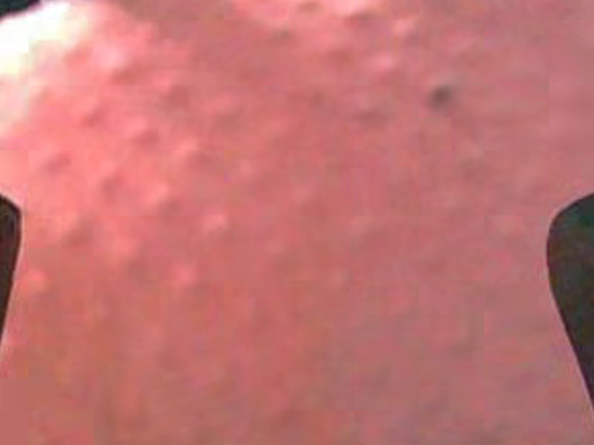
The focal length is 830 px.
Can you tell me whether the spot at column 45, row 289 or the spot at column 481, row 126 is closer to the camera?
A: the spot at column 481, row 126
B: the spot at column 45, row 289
B: the spot at column 45, row 289
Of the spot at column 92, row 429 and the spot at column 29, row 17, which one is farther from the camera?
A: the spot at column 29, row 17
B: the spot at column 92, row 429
A: the spot at column 29, row 17
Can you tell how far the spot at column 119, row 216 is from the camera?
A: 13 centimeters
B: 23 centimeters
B: 23 centimeters
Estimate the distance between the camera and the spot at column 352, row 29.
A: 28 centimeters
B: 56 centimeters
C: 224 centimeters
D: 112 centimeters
A: 28 centimeters
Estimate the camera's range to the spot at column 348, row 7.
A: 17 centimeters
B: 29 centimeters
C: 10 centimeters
B: 29 centimeters
